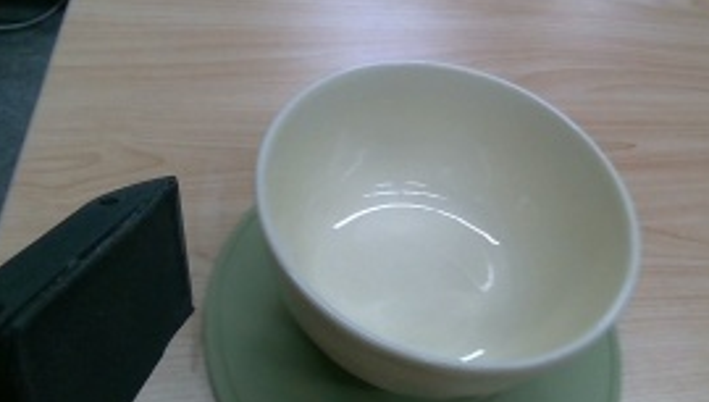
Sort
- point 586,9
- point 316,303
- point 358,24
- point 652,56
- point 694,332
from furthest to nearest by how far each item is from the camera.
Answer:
point 586,9 → point 652,56 → point 358,24 → point 694,332 → point 316,303

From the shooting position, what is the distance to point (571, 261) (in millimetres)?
196

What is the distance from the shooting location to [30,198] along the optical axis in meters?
0.23

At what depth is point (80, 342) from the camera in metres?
0.07

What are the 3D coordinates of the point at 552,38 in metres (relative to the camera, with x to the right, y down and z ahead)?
(0.134, -0.110, 0.366)

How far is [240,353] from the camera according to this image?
0.657 feet

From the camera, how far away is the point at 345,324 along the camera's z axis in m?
0.15

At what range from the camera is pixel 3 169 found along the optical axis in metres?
1.01

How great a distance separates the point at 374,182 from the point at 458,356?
0.07 metres

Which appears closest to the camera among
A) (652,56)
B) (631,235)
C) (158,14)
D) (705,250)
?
(631,235)

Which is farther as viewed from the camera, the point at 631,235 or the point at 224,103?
the point at 224,103

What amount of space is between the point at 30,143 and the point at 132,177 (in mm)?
46

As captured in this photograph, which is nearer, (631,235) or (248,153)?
(631,235)

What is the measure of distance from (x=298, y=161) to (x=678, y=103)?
0.27 meters

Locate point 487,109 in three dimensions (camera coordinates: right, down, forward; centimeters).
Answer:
(5.2, -3.6, 21.6)

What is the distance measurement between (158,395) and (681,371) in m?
0.20

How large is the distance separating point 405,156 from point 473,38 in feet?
0.52

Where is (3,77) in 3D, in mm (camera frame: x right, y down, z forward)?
(-662, -237, 1140)

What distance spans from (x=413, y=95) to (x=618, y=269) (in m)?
0.10

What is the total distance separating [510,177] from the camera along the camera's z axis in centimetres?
22.1

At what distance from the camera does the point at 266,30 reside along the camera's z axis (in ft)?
1.07

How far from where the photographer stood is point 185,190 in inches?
9.69
